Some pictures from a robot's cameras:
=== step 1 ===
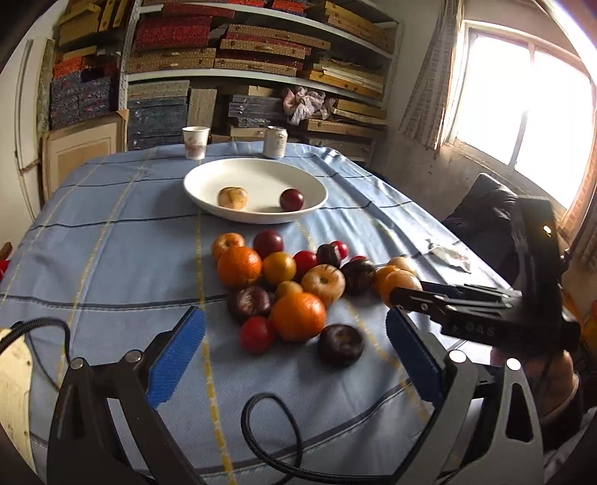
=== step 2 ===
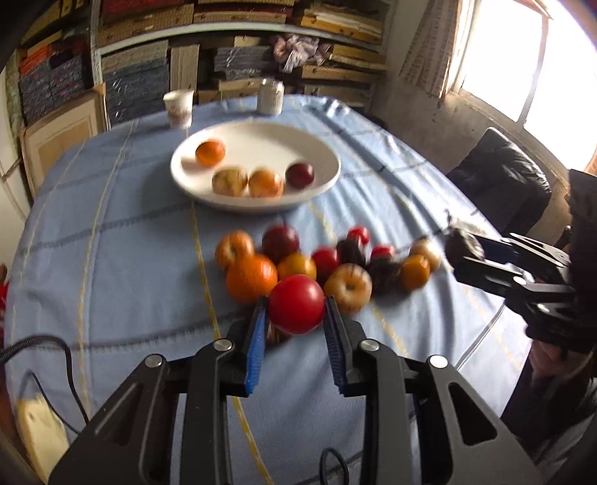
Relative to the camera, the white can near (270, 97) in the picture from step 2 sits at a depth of 0.473 m.
